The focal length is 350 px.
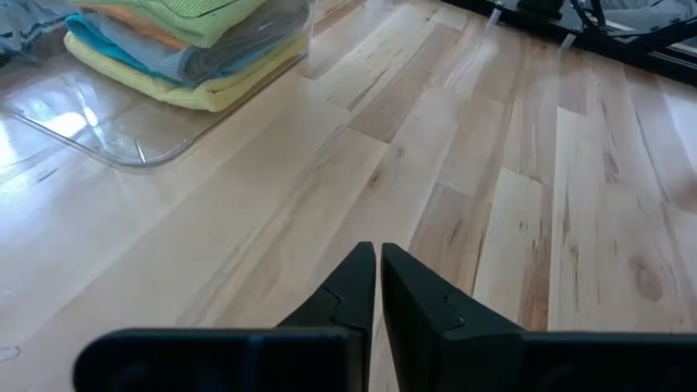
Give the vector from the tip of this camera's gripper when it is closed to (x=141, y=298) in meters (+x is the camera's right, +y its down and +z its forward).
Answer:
(-0.113, 0.030, 0.062)

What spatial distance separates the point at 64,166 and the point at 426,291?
0.243 metres

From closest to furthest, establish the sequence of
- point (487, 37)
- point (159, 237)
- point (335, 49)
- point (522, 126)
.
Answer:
point (159, 237) → point (522, 126) → point (335, 49) → point (487, 37)

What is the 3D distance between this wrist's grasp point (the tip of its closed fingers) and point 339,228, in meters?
0.113

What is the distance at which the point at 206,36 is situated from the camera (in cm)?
20.7

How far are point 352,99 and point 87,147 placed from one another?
0.204m

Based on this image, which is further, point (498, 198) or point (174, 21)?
point (498, 198)

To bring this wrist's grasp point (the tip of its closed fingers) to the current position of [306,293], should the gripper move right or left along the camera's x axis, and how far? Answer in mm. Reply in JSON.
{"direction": "left", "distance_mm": 34}

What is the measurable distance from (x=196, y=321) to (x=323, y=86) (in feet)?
0.760

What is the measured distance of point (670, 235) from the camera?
26.9 centimetres

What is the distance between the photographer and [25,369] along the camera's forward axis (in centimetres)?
14.5

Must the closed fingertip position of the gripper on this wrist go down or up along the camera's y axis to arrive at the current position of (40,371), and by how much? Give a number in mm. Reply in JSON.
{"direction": "down", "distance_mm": 52}

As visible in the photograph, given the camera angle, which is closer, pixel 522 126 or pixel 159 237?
pixel 159 237

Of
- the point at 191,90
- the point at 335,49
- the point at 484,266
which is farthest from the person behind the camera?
the point at 335,49

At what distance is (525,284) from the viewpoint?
0.216m

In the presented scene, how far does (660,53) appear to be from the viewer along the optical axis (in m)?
0.484

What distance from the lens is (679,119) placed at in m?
0.409

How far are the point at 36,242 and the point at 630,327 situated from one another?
33.5cm

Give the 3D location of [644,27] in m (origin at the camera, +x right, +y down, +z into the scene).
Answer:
(0.399, -0.234, 0.475)

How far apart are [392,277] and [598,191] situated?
0.938 feet

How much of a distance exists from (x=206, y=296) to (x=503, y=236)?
0.189 m

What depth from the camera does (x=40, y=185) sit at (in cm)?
20.4

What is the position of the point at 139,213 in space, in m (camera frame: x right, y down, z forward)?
(-0.122, 0.008, 0.203)

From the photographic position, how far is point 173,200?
0.213 m

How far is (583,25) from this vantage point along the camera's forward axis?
492 mm

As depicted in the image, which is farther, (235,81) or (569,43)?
(569,43)

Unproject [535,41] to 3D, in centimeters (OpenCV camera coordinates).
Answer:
(26.1, -22.3, 49.5)
